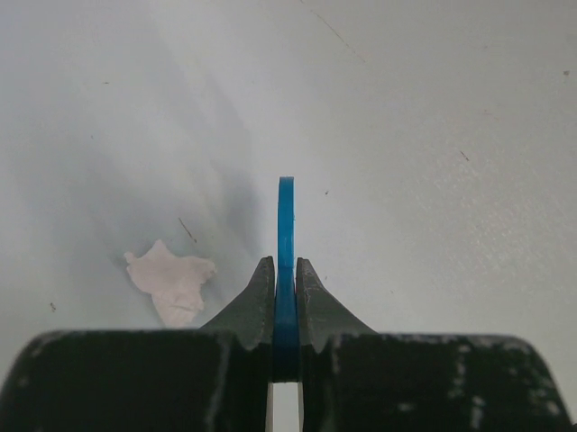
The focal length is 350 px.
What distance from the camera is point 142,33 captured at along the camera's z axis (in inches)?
11.60

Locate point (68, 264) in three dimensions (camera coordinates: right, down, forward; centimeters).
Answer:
(-19.3, 3.9, 30.3)

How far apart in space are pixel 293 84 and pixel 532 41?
0.197 meters

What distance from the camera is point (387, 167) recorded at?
0.291m

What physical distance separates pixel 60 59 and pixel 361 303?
12.96 inches

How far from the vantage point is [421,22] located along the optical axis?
0.940ft

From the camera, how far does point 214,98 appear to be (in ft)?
0.965

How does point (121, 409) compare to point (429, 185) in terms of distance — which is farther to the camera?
point (429, 185)

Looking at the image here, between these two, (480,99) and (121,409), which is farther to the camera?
(480,99)

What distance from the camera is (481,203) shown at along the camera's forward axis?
0.289m

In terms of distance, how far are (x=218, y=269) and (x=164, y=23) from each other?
21.2 cm

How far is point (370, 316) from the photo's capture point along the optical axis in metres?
0.295

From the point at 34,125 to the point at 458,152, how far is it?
36.0 cm

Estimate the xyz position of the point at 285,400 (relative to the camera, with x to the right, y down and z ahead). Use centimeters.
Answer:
(-0.2, 5.5, 10.6)

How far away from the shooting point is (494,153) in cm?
28.7

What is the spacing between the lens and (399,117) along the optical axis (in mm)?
289
